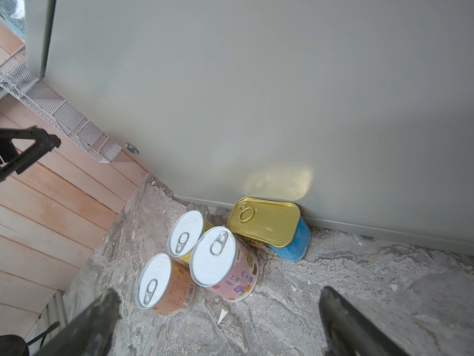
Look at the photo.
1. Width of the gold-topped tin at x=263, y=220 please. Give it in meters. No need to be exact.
approximately 0.05 m
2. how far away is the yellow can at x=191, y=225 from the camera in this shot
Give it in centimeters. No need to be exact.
approximately 33 cm
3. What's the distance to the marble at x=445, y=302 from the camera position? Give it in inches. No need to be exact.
approximately 7 in
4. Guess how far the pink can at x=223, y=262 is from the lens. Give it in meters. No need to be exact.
approximately 0.25 m
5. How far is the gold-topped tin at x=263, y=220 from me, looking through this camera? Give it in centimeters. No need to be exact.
approximately 27 cm
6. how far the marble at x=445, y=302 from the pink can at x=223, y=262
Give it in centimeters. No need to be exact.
approximately 20 cm
